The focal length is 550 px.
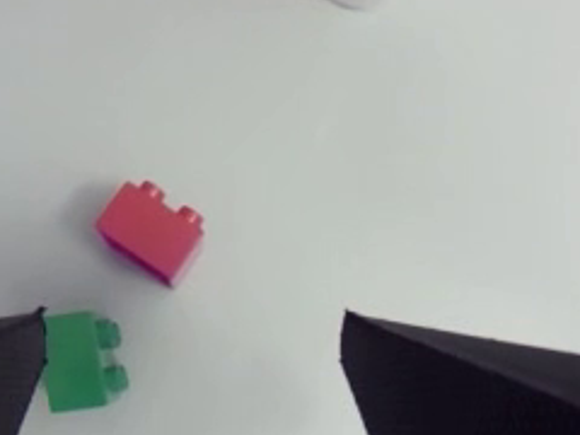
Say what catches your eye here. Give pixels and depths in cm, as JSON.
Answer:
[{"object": "red brick", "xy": [148, 228], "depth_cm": 17.5}, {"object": "green brick", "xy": [85, 363], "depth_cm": 16.0}]

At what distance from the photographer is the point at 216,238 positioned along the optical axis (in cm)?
20.9

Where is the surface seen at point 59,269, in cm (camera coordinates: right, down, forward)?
(-8.7, 2.1, 19.5)

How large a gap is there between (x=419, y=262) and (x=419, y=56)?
0.315 feet

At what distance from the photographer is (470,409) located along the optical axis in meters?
0.071

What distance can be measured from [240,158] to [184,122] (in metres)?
0.027

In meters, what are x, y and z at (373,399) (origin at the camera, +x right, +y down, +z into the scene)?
(0.017, 0.035, 0.102)

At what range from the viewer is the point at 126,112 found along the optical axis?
215mm

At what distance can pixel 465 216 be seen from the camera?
229mm

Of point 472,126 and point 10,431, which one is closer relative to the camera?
point 10,431

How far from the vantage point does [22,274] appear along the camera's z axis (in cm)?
19.2

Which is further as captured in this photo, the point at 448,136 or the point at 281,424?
the point at 448,136

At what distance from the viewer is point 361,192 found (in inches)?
8.79

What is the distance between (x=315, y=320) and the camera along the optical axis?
0.681ft

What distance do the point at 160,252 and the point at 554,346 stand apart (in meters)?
0.175

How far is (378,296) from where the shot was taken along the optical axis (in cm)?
21.4

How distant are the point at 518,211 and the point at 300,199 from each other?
101 mm

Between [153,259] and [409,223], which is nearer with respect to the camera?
[153,259]
